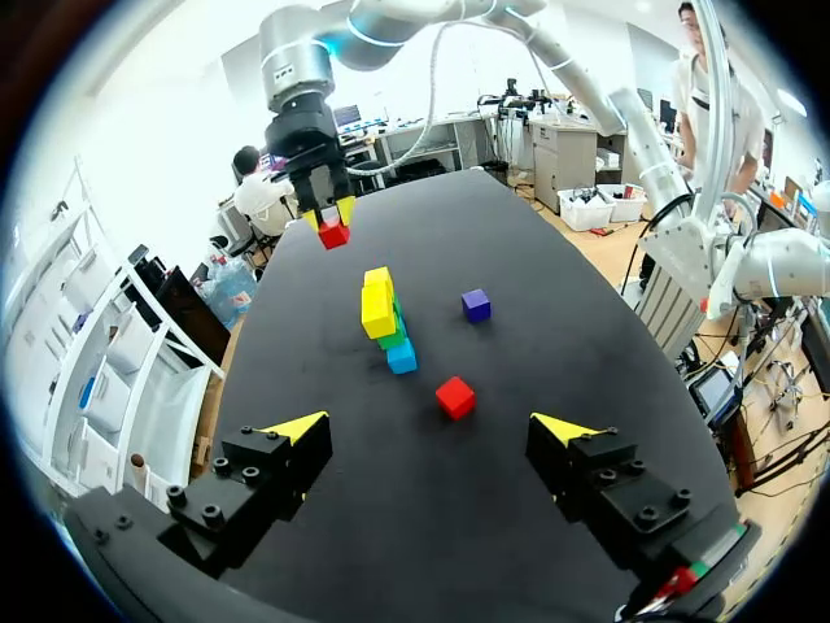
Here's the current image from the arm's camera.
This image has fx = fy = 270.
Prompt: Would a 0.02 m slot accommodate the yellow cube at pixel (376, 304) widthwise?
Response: No

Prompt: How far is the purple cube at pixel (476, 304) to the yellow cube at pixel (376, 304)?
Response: ~0.133 m

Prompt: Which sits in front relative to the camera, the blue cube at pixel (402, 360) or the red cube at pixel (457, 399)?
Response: The red cube

